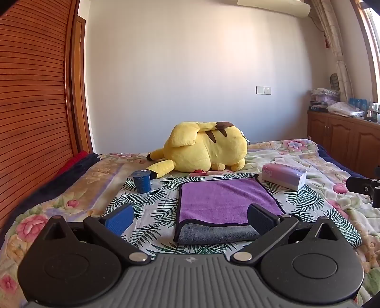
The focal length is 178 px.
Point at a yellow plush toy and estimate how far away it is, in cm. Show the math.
Location: (201, 149)
Edges: (163, 147), (247, 147)
Apparent span = 247 - 163 = 84 px
True span ≈ 37.0 cm
Depth = focal length · true span / apparent span = 178 · 37.0 / 84 = 78.4 cm
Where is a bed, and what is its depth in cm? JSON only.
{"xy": [309, 151], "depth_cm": 89.0}
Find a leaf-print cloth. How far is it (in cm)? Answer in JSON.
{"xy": [150, 210], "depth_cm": 46.6}
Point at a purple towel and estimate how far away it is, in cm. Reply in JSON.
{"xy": [228, 199], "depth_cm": 49.2}
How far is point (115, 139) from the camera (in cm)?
176.4
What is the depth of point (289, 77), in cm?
151.5
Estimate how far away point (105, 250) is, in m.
0.062
